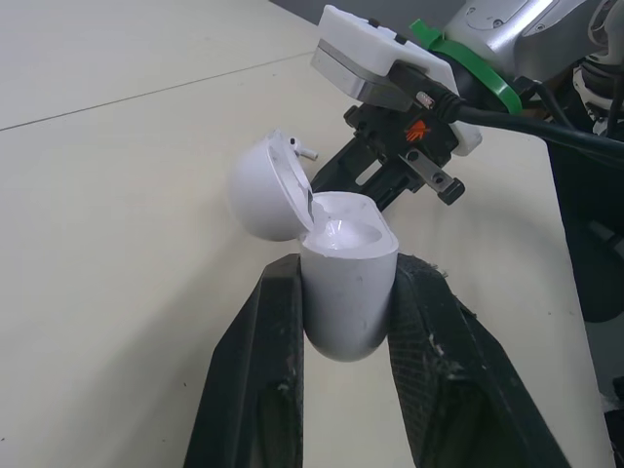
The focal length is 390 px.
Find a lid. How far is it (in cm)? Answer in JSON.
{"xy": [269, 190], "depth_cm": 7.8}
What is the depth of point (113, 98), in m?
0.30
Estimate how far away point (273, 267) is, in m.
0.09
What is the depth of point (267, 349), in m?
0.06
